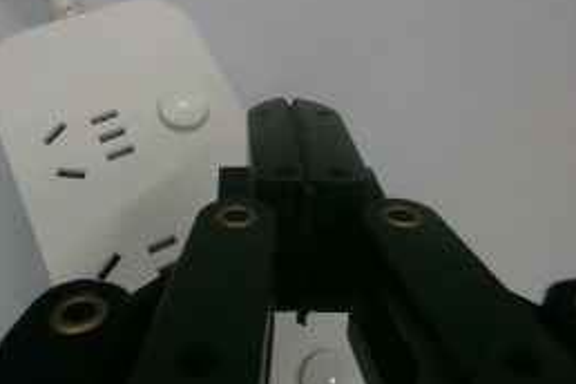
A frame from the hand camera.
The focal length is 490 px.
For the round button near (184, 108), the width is 15 millimeters.
